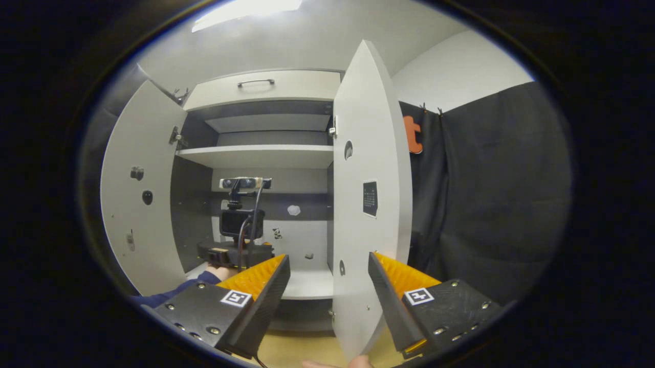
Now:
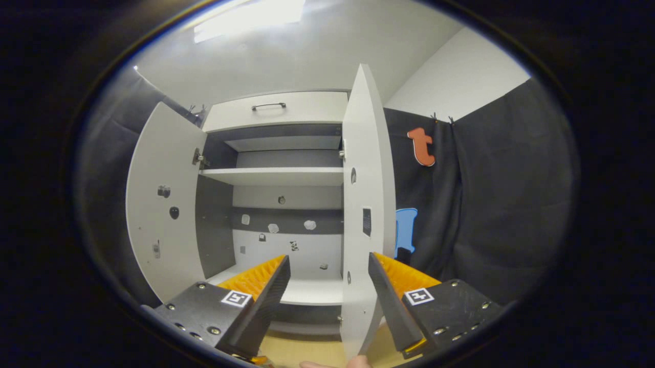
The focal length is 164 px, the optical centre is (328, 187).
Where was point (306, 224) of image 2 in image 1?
[289, 209]
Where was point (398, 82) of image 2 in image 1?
[388, 72]
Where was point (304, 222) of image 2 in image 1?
[287, 207]
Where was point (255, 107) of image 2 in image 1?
[241, 84]
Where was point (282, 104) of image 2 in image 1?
[271, 81]
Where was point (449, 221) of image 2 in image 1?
[435, 210]
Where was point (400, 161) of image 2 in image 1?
hidden
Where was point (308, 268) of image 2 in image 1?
[293, 258]
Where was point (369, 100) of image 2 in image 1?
[373, 68]
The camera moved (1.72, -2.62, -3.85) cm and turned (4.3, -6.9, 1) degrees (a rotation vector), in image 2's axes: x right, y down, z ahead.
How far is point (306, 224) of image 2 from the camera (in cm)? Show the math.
Match in image 1: (289, 209)
Lens distortion: small
Corrected for the turn = (289, 209) rotated by (-4.3, 6.9, -1) degrees = (310, 222)
Parallax in x = 310 − 306 = 4 px, too small to triangulate
Depth by eye ≈ 75.0 cm
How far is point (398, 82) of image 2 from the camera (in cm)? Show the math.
Match in image 1: (388, 72)
Lens distortion: too large to triangulate
Depth by eye ≈ 134.0 cm
